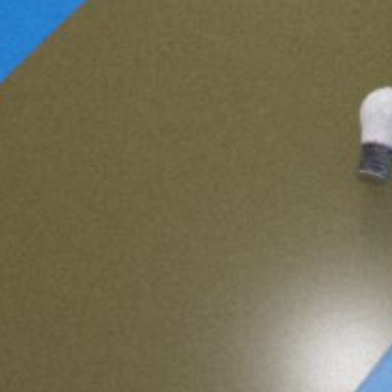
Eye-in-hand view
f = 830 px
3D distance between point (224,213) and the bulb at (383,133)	3.5 inches
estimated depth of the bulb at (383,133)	15.4 inches
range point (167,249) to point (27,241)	2.7 inches
